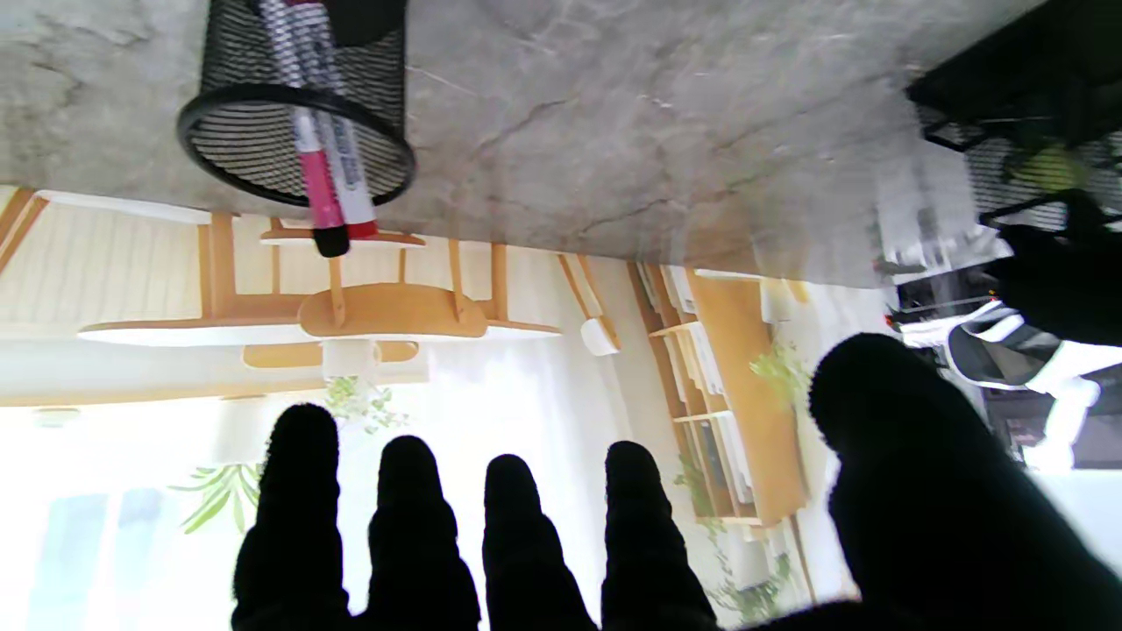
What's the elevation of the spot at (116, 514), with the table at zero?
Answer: 25.4 centimetres
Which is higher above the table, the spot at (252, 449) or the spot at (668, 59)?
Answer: The spot at (252, 449)
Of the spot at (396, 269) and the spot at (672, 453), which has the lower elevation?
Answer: The spot at (396, 269)
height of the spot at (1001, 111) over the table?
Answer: 3.0 centimetres
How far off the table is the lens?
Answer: 20.9 centimetres
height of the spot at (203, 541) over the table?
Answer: 27.7 centimetres
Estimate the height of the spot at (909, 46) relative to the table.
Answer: 0.0 centimetres
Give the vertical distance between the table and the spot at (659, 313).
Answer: 7.7 centimetres
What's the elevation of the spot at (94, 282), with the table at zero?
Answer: 7.7 centimetres
